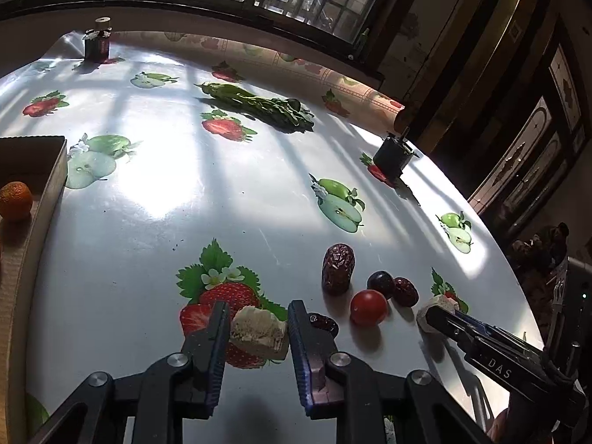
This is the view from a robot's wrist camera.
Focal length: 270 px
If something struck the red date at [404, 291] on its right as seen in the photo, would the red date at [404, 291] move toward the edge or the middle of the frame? the middle
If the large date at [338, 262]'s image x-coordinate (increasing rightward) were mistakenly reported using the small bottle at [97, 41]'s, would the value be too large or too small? too small
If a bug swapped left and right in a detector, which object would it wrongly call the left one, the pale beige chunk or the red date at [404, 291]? the red date
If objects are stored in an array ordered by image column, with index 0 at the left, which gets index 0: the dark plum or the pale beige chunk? the pale beige chunk
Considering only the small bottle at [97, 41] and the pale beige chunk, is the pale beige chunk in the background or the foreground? the foreground
